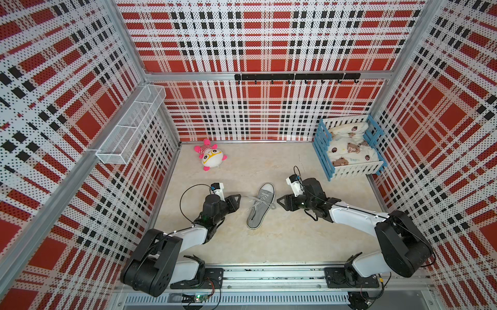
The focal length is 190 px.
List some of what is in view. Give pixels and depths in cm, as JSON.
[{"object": "grey shoelace", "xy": [263, 197], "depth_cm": 92.9}, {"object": "grey canvas sneaker", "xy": [266, 194], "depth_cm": 94.4}, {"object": "white pink plush toy", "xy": [210, 156], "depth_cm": 106.0}, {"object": "blue white slatted crate", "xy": [341, 172], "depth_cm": 102.1}, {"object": "white printed cloth bundle", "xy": [347, 145], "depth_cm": 106.4}, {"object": "white wire mesh basket", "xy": [115, 150], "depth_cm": 68.9}]
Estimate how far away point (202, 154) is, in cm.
111.4
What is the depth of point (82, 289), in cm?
60.6
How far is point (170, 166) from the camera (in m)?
1.180
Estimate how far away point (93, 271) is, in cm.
64.4
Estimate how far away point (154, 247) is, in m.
0.485
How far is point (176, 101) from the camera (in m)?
1.058
